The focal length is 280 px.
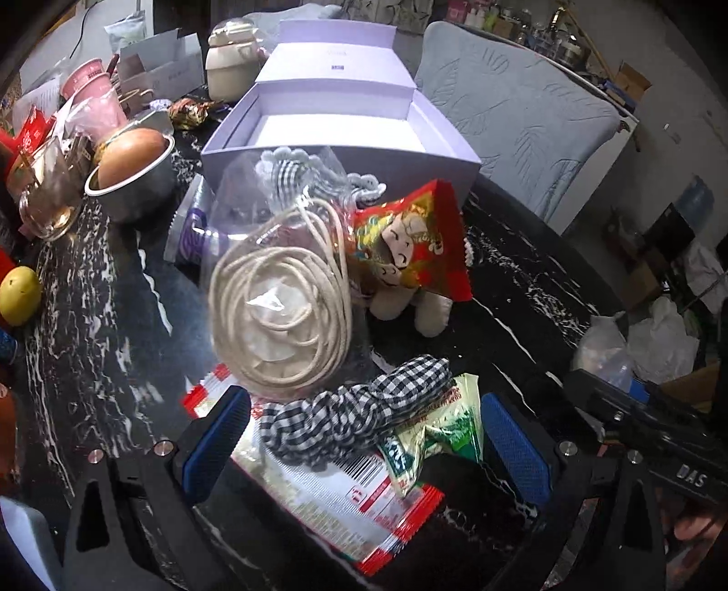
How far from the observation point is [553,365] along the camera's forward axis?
6.75 inches

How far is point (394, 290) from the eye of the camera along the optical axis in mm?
141

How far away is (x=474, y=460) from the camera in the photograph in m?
0.132

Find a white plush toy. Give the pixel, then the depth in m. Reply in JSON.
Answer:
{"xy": [410, 300], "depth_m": 0.155}

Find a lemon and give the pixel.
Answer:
[18,296]

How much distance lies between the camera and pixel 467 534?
0.358 feet

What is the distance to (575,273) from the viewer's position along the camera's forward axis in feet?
0.756

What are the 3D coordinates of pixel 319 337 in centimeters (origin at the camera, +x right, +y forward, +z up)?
(-1.8, 11.5, -1.2)

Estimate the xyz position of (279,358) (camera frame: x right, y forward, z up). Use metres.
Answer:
(-0.037, 0.117, -0.022)

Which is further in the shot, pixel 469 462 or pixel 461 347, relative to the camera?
pixel 461 347

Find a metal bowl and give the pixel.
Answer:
(137,182)

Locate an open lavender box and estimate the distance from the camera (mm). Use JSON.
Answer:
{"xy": [410, 168], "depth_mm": 192}

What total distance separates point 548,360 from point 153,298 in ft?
0.952

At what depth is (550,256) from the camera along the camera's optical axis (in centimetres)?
23.5

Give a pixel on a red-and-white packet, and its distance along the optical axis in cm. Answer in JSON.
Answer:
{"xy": [346, 496], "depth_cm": 11.0}

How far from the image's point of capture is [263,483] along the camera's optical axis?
4.27 inches

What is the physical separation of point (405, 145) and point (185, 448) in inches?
13.63

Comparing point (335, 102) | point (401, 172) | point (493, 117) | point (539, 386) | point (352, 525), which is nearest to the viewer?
point (352, 525)

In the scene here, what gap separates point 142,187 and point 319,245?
18.3cm

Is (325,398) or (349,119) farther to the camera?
(349,119)

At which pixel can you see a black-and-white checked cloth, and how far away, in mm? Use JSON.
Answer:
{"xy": [364, 405], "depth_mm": 105}

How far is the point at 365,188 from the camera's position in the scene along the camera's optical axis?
147 mm

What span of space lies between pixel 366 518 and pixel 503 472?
8.6 cm
